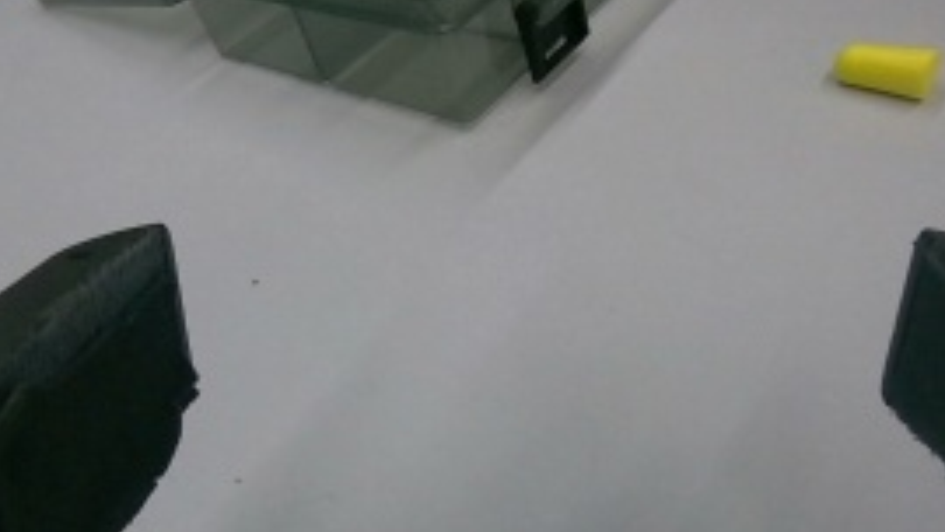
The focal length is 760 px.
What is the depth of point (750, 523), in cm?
13.3
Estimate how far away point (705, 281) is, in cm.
17.2
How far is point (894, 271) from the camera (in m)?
0.164
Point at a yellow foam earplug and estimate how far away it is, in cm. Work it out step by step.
Position in the image: (894, 71)
Edge pixels: (841, 55), (936, 76)
Span in pixels = √((936 − 841)² + (76 − 55)²) = 97 px
Actual span ≈ 2.4 cm
Distance from the camera = focal length × actual span ÷ span in pixels = 760 × 2.4 ÷ 97 = 18.8 cm
